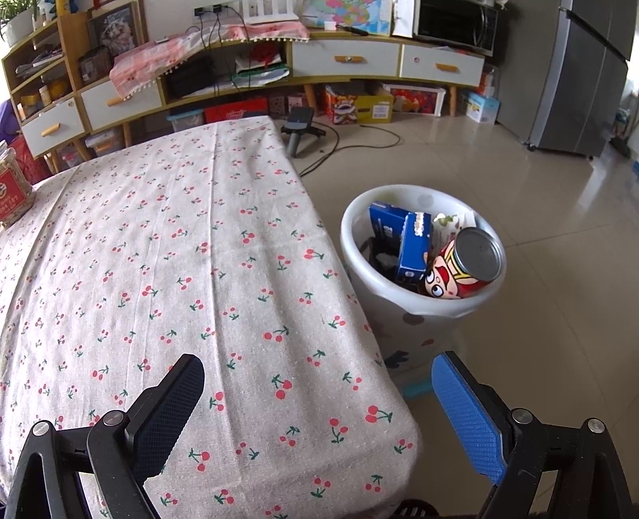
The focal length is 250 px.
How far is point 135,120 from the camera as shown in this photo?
3.057ft

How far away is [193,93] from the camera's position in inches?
36.53

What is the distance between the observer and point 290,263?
248mm

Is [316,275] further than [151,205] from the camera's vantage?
No

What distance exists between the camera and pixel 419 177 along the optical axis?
87.4 cm

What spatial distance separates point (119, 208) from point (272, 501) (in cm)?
36.3

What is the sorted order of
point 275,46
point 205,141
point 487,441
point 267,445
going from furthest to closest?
point 275,46 → point 205,141 → point 267,445 → point 487,441

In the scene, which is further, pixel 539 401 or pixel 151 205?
pixel 539 401

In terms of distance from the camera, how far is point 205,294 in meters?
0.224

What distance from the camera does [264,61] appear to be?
0.907 meters

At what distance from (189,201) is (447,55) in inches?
53.11

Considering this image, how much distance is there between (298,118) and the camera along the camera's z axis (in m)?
0.889

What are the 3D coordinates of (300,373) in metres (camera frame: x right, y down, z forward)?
(-0.012, 0.071, 0.183)

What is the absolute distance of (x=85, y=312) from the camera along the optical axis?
0.204m

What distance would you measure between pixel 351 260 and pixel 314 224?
0.183ft

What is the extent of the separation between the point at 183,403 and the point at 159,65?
3.905 feet

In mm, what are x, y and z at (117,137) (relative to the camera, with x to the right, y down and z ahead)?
(-887, -577, 931)

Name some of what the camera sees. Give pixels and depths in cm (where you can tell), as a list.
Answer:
- grey fridge (579,76)
- red cartoon can (463,268): 19.5 cm
- white trash bin (415,308): 22.7 cm
- cable (351,146)
